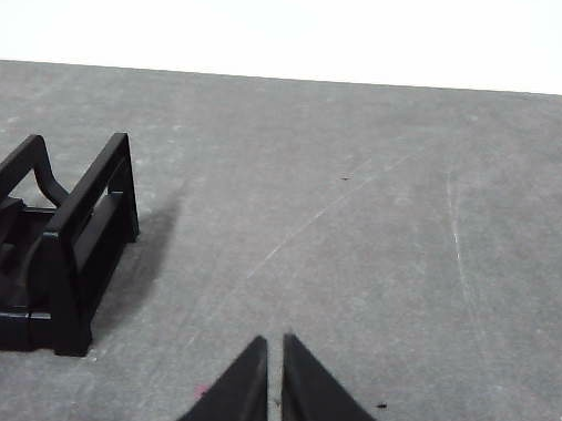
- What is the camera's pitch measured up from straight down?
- around 59 degrees
